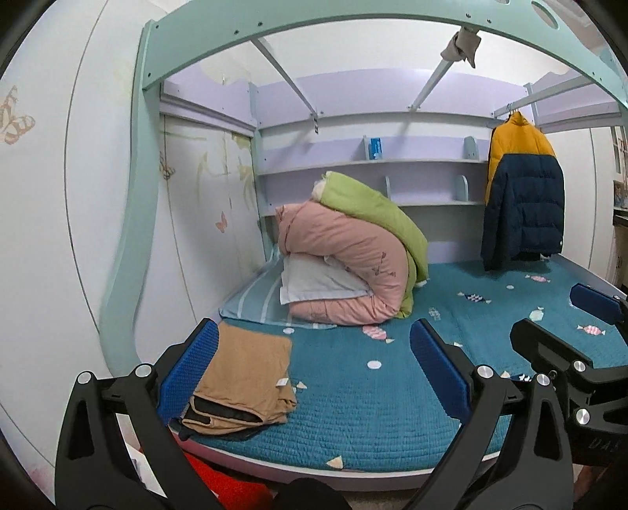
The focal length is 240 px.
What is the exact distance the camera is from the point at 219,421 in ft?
1.30

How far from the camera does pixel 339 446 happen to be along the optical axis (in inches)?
15.83

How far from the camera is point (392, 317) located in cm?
83.1

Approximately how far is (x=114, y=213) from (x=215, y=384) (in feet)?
1.67

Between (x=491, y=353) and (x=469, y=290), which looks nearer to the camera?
(x=491, y=353)

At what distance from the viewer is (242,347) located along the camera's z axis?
1.825ft

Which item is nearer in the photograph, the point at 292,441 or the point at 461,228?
the point at 292,441

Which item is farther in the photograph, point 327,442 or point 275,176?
point 275,176

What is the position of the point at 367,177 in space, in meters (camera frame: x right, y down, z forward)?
(0.285, -0.424, 1.261)

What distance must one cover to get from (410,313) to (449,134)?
1.07 m

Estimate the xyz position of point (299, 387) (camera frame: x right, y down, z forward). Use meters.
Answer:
(-0.045, 0.375, 0.602)

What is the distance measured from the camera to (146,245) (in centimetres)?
55.7

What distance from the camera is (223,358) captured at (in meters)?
0.52

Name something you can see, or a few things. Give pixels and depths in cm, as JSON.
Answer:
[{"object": "folded tan garment", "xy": [245, 376], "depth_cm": 48.9}]

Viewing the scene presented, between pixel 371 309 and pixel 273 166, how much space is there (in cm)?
100.7

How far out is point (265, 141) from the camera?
1.34 m

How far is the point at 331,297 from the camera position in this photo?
2.870ft

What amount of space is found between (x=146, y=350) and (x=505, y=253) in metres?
1.53
